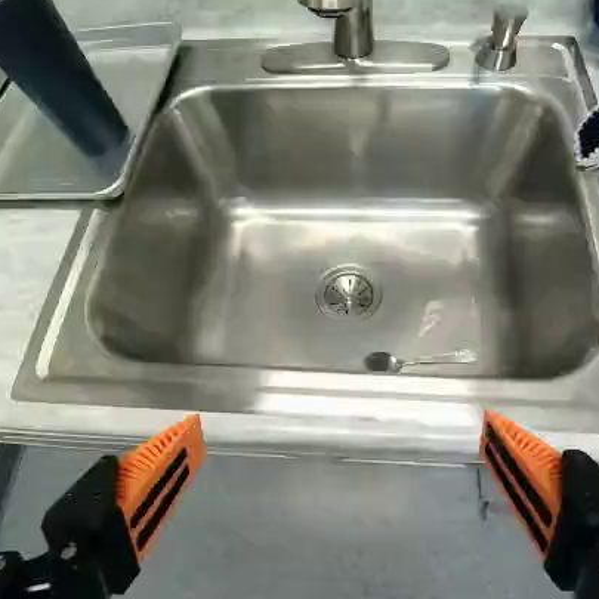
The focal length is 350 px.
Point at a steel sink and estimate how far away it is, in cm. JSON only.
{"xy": [346, 237], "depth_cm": 64.3}
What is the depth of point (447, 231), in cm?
63.0
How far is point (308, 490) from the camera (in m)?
1.12
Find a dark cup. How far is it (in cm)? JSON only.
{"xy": [36, 61], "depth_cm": 34.0}
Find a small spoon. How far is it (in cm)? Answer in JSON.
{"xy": [422, 360], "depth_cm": 55.8}
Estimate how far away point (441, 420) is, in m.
0.32
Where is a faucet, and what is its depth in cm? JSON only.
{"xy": [357, 24], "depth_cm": 43.1}
